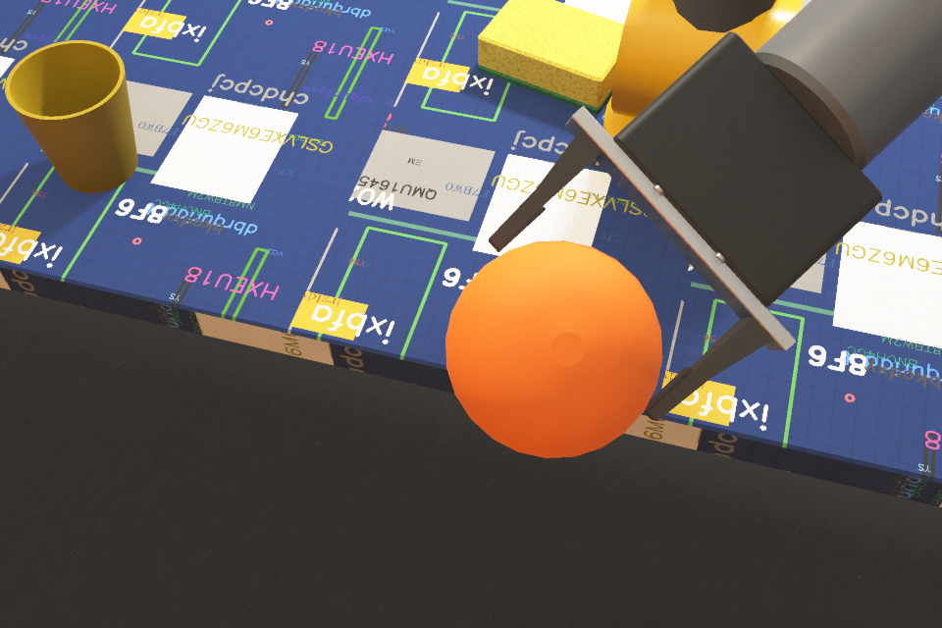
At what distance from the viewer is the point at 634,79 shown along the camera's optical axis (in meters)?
0.731

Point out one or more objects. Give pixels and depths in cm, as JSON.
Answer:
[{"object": "sponge", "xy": [552, 51], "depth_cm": 84.7}]

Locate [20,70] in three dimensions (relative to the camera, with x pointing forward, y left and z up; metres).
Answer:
(0.776, 0.308, 0.167)

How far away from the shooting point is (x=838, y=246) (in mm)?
775

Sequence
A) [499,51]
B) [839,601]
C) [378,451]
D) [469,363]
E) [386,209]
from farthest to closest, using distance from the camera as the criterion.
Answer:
1. [378,451]
2. [839,601]
3. [499,51]
4. [386,209]
5. [469,363]

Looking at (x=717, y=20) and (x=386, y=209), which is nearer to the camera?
(x=717, y=20)

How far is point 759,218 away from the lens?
421 mm

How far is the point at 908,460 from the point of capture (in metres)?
0.675

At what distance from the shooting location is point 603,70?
83.4 centimetres

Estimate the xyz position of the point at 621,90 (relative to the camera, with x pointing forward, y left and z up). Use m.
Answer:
(0.739, -0.098, 0.145)

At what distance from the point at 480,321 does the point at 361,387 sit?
1181mm

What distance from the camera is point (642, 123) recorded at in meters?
0.419

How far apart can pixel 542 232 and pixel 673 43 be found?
0.156m

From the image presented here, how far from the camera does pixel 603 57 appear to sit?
33.15 inches

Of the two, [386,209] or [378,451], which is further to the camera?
[378,451]

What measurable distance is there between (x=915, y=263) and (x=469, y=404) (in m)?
0.472

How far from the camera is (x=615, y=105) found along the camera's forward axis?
2.479ft

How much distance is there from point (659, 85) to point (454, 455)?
2.781ft
